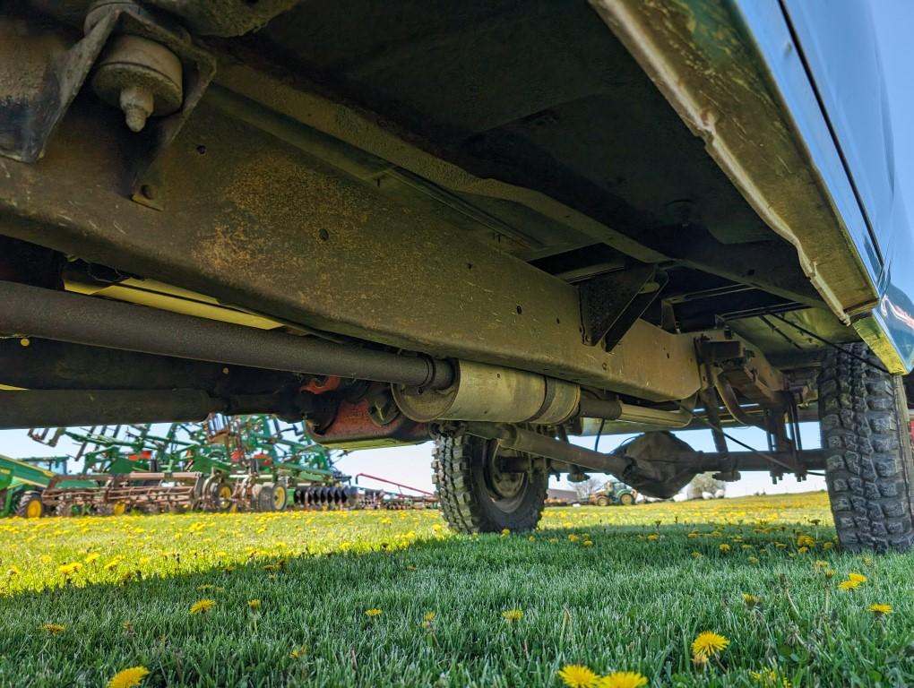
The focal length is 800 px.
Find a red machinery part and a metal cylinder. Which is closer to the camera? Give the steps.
Red machinery part: at (367, 429), depth ~ 250.9 cm
Metal cylinder: at (493, 398), depth ~ 209.9 cm
Compare the depths: 209.9 < 250.9
Closer to the camera: metal cylinder
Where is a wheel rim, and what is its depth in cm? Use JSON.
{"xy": [502, 482], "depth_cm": 348.9}
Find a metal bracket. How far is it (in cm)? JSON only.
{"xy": [617, 303], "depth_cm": 207.6}
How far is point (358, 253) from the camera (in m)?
1.596
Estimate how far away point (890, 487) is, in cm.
246.1
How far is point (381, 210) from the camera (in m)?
1.636
